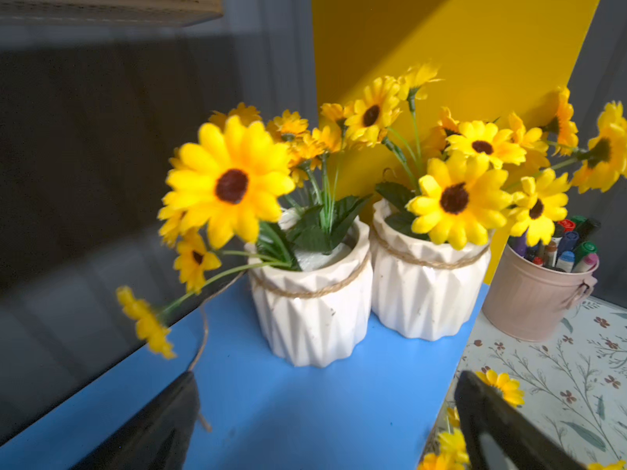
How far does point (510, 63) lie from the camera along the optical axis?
0.16 m

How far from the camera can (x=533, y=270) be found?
0.30 metres

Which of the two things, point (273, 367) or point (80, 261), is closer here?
point (273, 367)

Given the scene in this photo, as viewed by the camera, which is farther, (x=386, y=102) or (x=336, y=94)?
(x=336, y=94)

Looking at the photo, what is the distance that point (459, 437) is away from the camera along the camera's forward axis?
0.489 feet

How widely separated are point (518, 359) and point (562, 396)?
5.0cm

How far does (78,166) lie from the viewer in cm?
26.1

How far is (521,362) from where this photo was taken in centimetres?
32.1

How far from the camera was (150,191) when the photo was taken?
0.31 m

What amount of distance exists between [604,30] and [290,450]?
548 mm

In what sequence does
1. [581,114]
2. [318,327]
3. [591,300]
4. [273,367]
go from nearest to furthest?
[318,327] → [273,367] → [581,114] → [591,300]

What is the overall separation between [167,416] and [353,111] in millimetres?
172

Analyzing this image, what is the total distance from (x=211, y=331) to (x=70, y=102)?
0.750ft

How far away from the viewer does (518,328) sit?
34.1cm

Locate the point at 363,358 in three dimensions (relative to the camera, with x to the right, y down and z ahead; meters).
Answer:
(0.037, 0.085, 0.194)

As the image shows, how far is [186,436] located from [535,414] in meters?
0.36

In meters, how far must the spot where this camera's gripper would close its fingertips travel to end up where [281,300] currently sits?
0.07

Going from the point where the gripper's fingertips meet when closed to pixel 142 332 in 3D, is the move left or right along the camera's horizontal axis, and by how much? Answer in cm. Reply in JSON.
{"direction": "left", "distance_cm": 7.6}

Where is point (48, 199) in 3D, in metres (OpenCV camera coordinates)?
(-0.243, -0.031, 0.253)

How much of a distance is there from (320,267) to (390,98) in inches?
4.12

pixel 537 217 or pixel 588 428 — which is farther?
pixel 588 428

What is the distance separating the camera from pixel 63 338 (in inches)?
11.61

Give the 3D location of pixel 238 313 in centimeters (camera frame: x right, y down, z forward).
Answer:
(-6.6, 6.5, 23.6)

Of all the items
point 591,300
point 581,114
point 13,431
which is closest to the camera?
point 13,431

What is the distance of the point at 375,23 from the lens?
20.7cm

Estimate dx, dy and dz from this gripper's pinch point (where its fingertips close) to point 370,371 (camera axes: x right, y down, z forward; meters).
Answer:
(0.036, 0.041, 0.090)

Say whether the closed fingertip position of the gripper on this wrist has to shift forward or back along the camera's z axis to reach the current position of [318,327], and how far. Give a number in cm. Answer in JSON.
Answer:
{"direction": "forward", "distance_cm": 7.2}
